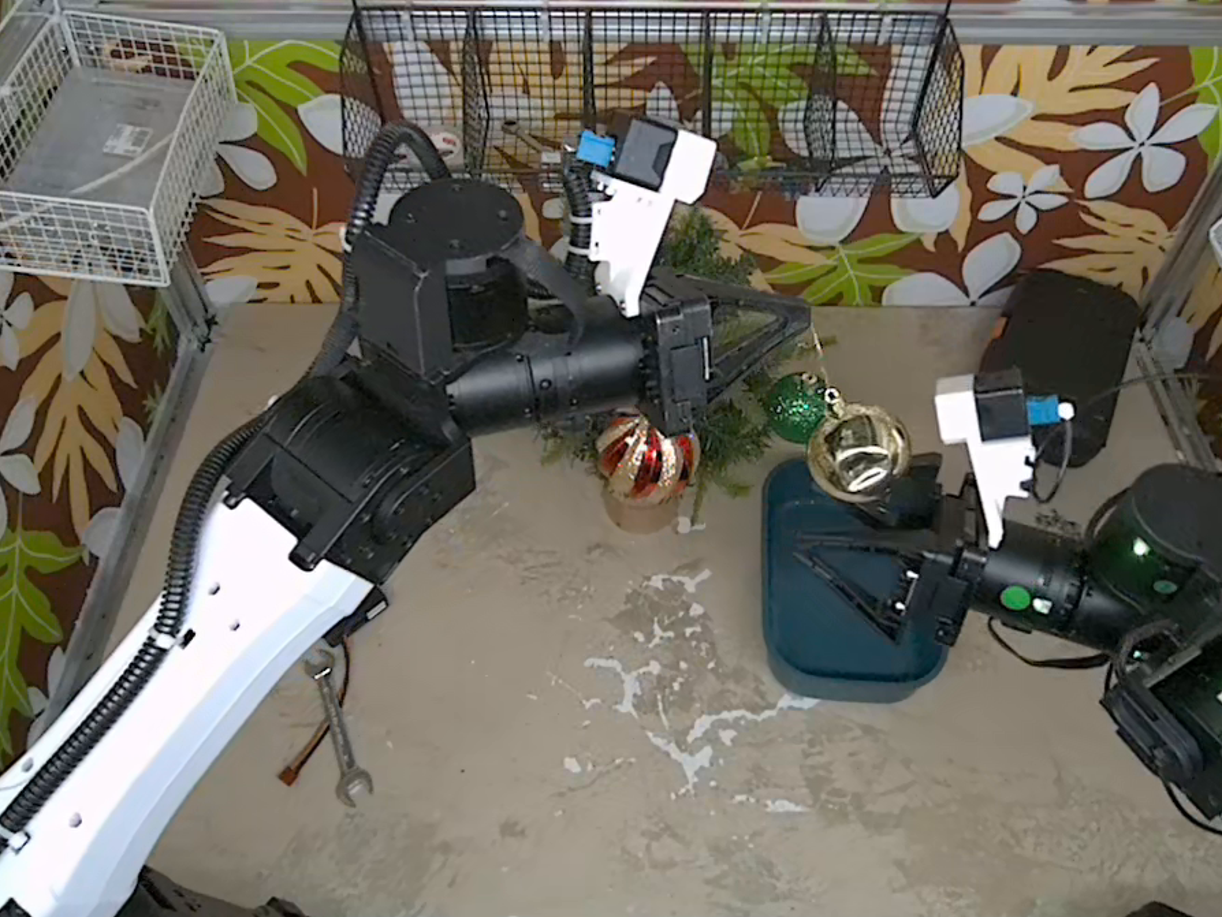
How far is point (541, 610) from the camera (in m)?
0.98
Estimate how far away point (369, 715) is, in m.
0.92
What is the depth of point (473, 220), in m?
0.42
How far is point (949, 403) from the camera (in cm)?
54.4
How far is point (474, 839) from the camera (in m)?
0.85
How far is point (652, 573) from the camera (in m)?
1.01
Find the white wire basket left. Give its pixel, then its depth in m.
(89, 145), 0.874 m
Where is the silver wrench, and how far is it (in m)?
(319, 664), 0.941 m
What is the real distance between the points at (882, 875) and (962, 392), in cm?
49.1
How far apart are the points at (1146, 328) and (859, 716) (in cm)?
68.1
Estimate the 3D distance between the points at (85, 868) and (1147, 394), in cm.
116.2
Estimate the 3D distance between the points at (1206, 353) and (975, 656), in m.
0.52
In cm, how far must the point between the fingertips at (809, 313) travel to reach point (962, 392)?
9.6
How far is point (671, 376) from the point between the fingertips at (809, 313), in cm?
10.3
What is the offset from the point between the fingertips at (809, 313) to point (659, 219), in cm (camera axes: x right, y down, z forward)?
-8.1, -3.9, -5.2
